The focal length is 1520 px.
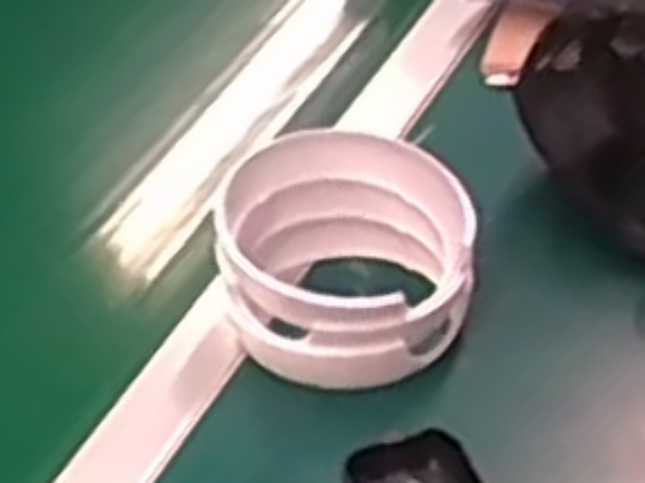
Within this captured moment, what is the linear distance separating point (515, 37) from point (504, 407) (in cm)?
33.0

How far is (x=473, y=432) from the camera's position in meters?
0.647

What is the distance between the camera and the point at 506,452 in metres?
0.646

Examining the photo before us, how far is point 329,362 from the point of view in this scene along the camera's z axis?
0.697m

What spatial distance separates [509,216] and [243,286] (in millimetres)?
171

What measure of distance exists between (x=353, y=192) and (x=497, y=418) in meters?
0.148

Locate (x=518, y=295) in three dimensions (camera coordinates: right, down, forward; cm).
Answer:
(9.8, 2.7, 76.2)

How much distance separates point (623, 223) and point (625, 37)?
11.5 cm

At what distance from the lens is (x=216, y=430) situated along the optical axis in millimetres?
678

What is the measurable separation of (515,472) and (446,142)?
34.8cm

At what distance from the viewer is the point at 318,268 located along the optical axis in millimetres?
787

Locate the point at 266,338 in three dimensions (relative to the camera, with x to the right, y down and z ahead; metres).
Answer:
(-0.026, 0.045, 0.701)

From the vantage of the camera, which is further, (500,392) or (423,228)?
(423,228)

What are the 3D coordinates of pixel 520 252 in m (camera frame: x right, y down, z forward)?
(0.102, 0.006, 0.784)

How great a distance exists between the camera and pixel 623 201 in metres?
0.773

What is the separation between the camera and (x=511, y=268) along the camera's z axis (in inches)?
30.52

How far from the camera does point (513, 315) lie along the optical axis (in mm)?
750

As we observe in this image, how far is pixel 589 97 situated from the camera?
0.810m

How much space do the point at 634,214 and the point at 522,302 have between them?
73mm
